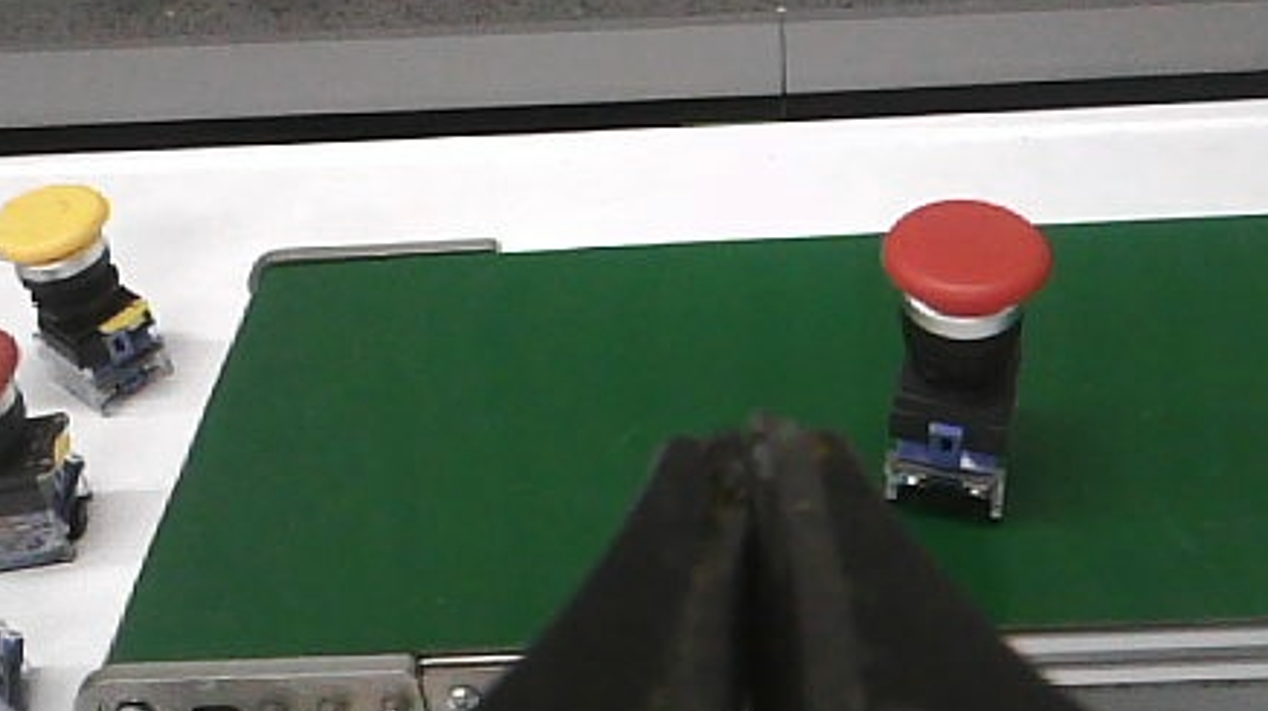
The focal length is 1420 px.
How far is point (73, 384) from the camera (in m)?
0.501
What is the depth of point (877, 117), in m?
0.625
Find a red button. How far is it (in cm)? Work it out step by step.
Location: (961, 253)
Edge pixels: (883, 258), (1051, 258)
Size in the image = 1051 - 883 = 168 px
Physical size ≈ 3.9 cm
Distance = focal length * physical size / size in the image = 1420 * 3.9 / 168 = 33.0 cm
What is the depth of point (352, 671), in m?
0.333
